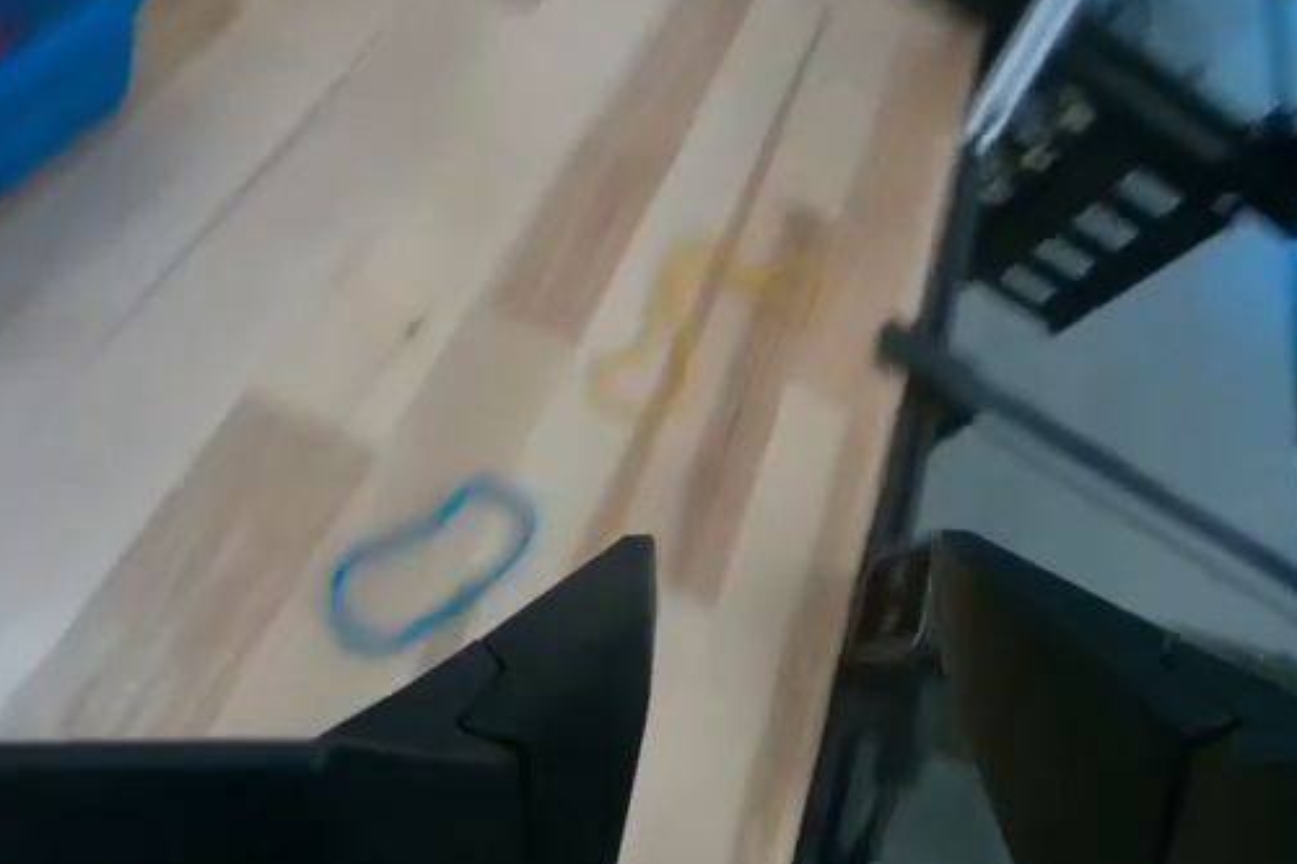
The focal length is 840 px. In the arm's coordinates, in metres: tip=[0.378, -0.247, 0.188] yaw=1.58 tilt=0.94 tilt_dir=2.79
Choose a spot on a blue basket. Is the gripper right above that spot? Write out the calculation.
Blue basket: at (29, 107)
Going straight down, the gripper lands at: (497, 758)
Gap right in the picture ≈ -0.168 m
Gap up in the picture ≈ 0.166 m
Picture right, in the arm's axes = (cos(yaw), sin(yaw)) = (cos(1.58), sin(1.58)) = (-0.009, 1.000)
Picture up, in the arm's axes = (-sin(yaw), cos(yaw)) = (-1.000, -0.009)
Move = gap right · picture right + gap up · picture up = -0.168 · (-0.009, 1.000) + 0.166 · (-1.000, -0.009) = (-0.164, -0.169) m
Goal = tip + move = (0.378, -0.247) + (-0.164, -0.169) = (0.214, -0.416) m
Distance to move = √((-0.164)² + (-0.169)²) = 0.235 m
Lined up (within 0.02 m)? 0.235 ≥ 0.02, so no
